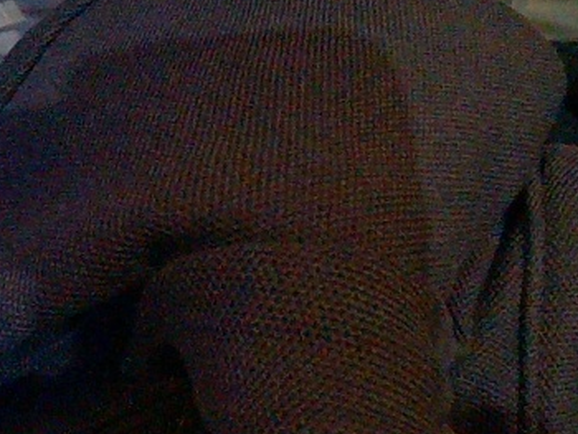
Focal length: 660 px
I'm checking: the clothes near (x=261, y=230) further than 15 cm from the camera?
no
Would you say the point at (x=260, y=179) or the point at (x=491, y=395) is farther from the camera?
In terms of distance to the camera, between the point at (x=260, y=179) and the point at (x=491, y=395) the larger belongs to the point at (x=491, y=395).
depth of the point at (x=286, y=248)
The z-distance from the camera to the point at (x=286, y=248) is 6.9 cm.
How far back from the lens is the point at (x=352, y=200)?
The point at (x=352, y=200) sits 7.7 cm from the camera.
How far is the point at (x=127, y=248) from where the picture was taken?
From where the picture was taken, the point at (x=127, y=248) is about 7.9 cm away.
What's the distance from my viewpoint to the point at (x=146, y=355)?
The camera's distance to the point at (x=146, y=355) comes out to 8.2 cm.
